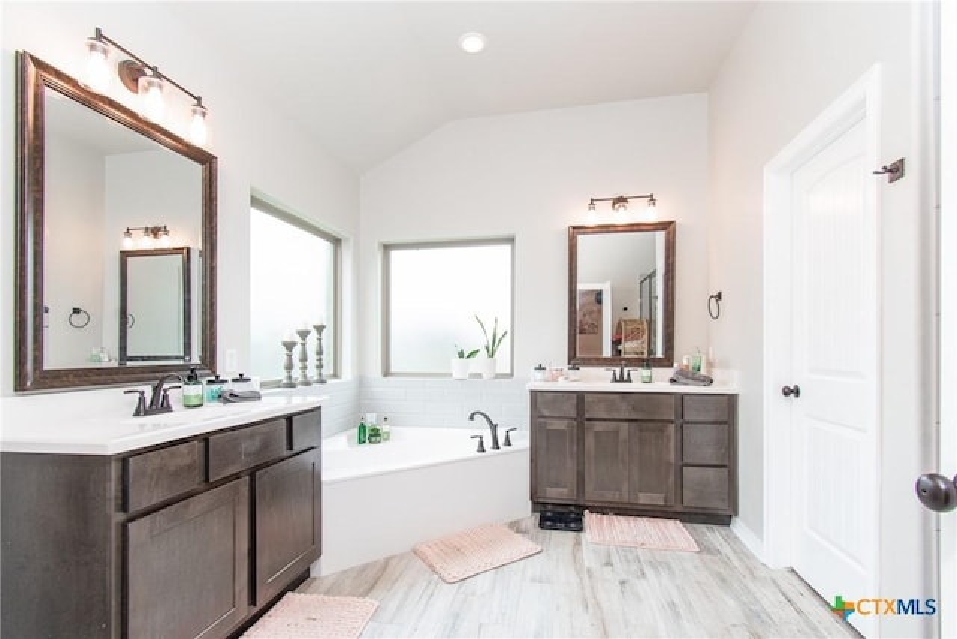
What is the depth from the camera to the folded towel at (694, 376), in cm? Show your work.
Edges: (671, 375), (713, 381)
Actual size across the line of sight ~ 28.9 cm
Size in the image = sqrt((713 - 671)**2 + (381 - 375)**2) = 42 px
Focal length ~ 430 px
Depth = focal length * actual size / size in the image = 430 * 28.9 / 42 = 295.9 cm
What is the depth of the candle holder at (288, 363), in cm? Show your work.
Edges: (289, 339), (289, 387)
Actual size across the line of sight ~ 33.4 cm
Size in the image = 387 - 339 = 48 px
Depth = focal length * actual size / size in the image = 430 * 33.4 / 48 = 299.2 cm
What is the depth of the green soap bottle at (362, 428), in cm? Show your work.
Edges: (362, 417), (361, 444)
Actual size across the line of sight ~ 21.9 cm
Size in the image = sqrt((362 - 361)**2 + (444 - 417)**2) = 27 px
Depth = focal length * actual size / size in the image = 430 * 21.9 / 27 = 348.8 cm
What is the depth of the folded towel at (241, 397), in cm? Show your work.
Edges: (221, 396), (261, 396)
Actual size across the line of sight ~ 19.2 cm
Size in the image = 261 - 221 = 40 px
Depth = focal length * actual size / size in the image = 430 * 19.2 / 40 = 206.4 cm
